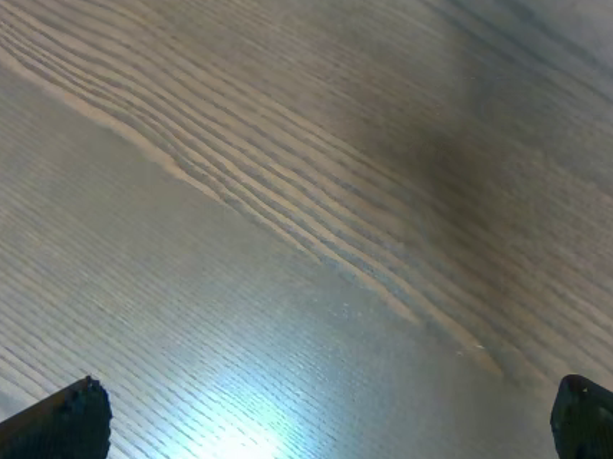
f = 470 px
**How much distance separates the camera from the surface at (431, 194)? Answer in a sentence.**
Relative to the camera, the surface at (431, 194) sits at a depth of 31.3 cm.

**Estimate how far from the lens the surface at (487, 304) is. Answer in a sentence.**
In this image, the depth of the surface at (487, 304) is roughly 30.0 cm.

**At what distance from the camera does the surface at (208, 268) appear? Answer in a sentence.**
The picture puts the surface at (208, 268) at a depth of 31.6 cm.

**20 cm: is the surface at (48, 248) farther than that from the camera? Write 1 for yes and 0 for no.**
1

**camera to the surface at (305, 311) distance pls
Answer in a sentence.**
Relative to the camera, the surface at (305, 311) sits at a depth of 30.7 cm.

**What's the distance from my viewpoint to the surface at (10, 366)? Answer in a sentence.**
By my estimate, the surface at (10, 366) is 31.6 cm from the camera.

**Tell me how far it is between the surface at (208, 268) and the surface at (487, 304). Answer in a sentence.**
The surface at (487, 304) lies at a distance from the surface at (208, 268) of about 18.6 cm.

